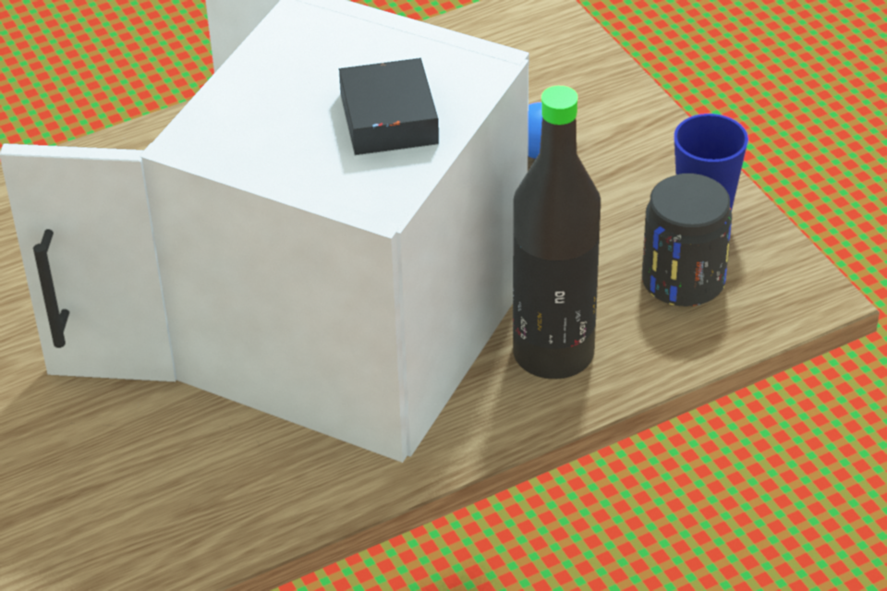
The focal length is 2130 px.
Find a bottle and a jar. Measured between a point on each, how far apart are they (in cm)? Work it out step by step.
Bottle: at (555, 249), depth ~ 183.1 cm
Jar: at (686, 240), depth ~ 194.5 cm
Offset in the image plane ~ 12.6 cm
Depth offset = 194.5 - 183.1 = 11.4 cm
Total distance = sqrt(offset in the image plane**2 + depth offset**2) = sqrt(12.6**2 + 11.4**2) = 17.0 cm
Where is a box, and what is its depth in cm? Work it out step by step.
Location: (388, 106)
Edge pixels: (344, 112), (432, 100)
Size in the image = sqrt((432 - 344)**2 + (112 - 100)**2) = 89 px
Physical size ~ 7.4 cm
Depth = focal length * physical size / size in the image = 2130 * 7.4 / 89 = 177.1 cm
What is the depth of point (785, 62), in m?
3.581
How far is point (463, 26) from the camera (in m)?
2.324
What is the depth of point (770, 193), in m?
3.348
